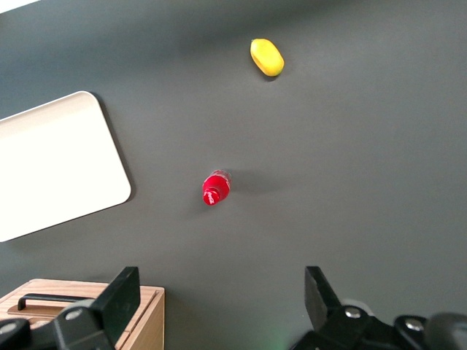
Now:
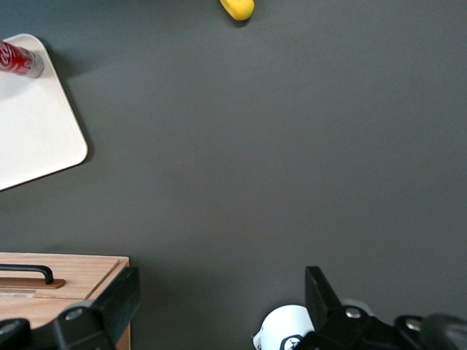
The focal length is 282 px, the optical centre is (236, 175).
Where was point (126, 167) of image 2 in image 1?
[165, 206]
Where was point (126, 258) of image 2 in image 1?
[162, 289]
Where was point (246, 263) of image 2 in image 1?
[273, 296]
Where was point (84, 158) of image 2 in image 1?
[128, 197]
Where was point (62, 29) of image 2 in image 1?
[113, 85]
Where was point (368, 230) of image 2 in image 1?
[392, 267]
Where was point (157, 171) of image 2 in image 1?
[192, 210]
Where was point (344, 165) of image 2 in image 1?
[367, 206]
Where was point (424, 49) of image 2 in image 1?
[445, 98]
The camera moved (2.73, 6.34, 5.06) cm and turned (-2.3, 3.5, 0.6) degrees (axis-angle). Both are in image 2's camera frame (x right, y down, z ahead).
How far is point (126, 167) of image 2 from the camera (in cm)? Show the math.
Same point in image 1: (165, 206)
Lens distortion: small
Without the rotation = (165, 206) rotated by (2.3, -3.5, -0.6) degrees = (147, 196)
Shift in y = 196 - 167 = 29 px
Pixels from centre = 196 - 175 = 21 px
Depth = (focal length * move down - pixels from centre * move ahead) / shift = (282 * 6.34 - 21 * 5.06) / 29 = (1787.88 - 106.26) / 29 = 1681.62 / 29 = 58.0 cm
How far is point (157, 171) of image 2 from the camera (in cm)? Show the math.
Same point in image 1: (192, 210)
Lens distortion: small
Without the rotation = (192, 210) rotated by (2.3, -3.5, -0.6) degrees = (175, 199)
Shift in y = 199 - 171 = 28 px
Pixels from centre = 199 - 175 = 24 px
Depth = (focal length * move down - pixels from centre * move ahead) / shift = (282 * 6.34 - 24 * 5.06) / 28 = (1787.88 - 121.44) / 28 = 1666.44 / 28 = 59.5 cm
